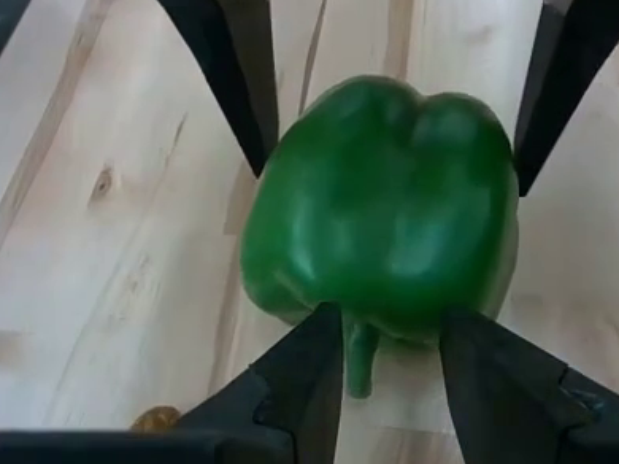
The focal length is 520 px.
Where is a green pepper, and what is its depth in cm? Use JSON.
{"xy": [381, 231], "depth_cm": 12.0}
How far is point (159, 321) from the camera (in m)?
0.190
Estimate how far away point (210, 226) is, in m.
0.206
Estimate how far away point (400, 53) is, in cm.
23.4
